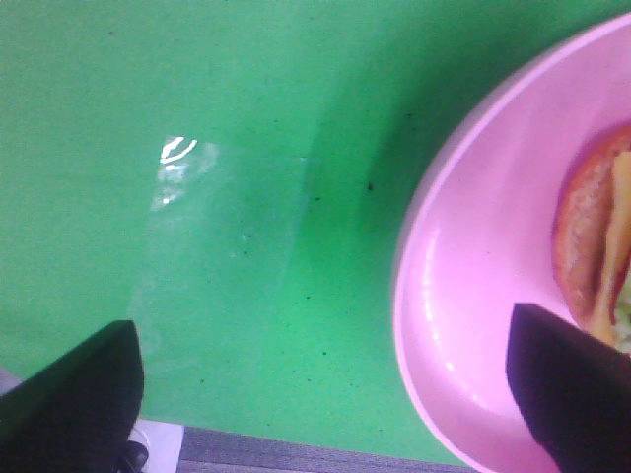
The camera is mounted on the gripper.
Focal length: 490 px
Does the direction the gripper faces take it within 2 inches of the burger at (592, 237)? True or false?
False
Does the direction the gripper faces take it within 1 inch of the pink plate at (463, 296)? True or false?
False
